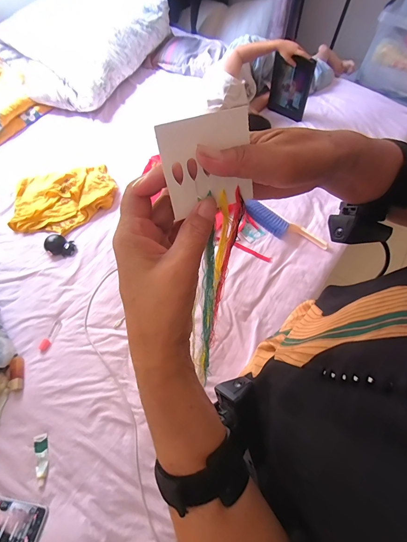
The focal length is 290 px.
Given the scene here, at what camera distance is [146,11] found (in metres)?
1.325

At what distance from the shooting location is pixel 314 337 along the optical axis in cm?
30.6

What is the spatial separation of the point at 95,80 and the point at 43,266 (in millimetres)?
850

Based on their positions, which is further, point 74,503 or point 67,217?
point 67,217

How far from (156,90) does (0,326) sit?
1.215 metres

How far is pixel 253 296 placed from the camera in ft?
2.763

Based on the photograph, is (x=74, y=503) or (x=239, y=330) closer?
(x=74, y=503)

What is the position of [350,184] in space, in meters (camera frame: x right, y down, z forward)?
(0.129, -0.077, 0.254)

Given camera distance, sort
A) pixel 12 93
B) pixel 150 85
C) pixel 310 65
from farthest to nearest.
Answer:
pixel 150 85
pixel 12 93
pixel 310 65

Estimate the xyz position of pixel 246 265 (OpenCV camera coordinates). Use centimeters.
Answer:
(13.4, -1.9, 91.3)

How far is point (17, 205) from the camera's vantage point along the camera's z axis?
961 millimetres

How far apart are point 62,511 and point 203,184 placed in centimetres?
73.6

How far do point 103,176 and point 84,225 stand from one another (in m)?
0.210

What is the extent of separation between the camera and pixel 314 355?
292mm

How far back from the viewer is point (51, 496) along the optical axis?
603 mm

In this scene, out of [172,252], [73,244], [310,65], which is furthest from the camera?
[310,65]

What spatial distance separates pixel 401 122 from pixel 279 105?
530mm

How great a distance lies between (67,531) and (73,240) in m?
0.712

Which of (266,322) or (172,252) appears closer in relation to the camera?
(172,252)

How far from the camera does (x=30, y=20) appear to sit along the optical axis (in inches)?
49.59

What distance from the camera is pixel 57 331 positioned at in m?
0.771

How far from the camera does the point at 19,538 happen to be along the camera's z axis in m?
0.556

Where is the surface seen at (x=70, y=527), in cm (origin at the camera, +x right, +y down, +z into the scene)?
(-26.7, 51.2, 58.1)
